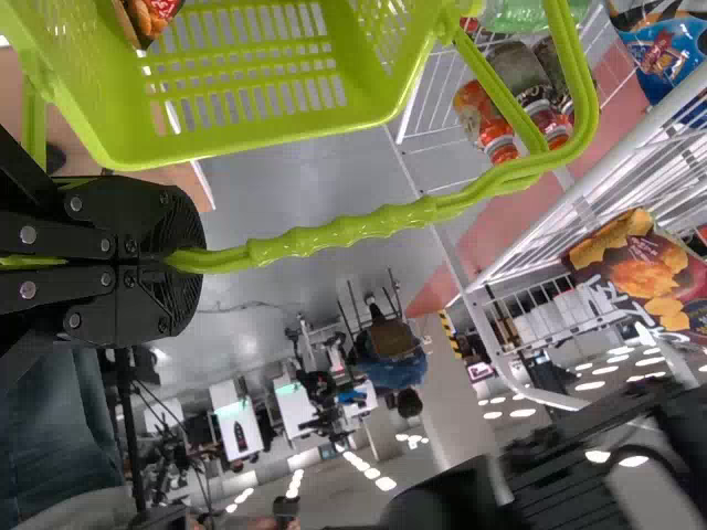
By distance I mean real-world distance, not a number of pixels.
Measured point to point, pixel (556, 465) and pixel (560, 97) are 21 inches apart.
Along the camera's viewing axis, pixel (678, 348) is 24 inches out.
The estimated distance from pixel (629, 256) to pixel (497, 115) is 10 inches.
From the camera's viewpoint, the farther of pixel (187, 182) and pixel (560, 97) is pixel (187, 182).
